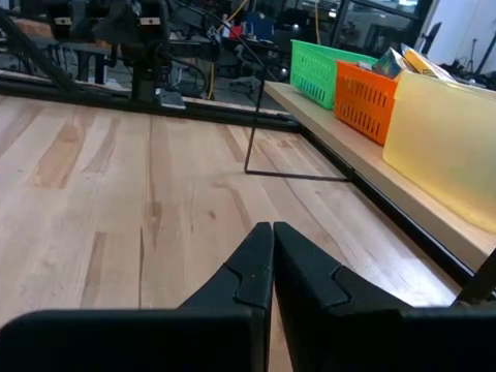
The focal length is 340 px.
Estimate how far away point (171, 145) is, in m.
0.58
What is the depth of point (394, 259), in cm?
41.3
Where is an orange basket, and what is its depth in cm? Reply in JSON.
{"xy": [365, 89], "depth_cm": 31.5}
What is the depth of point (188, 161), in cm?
53.7
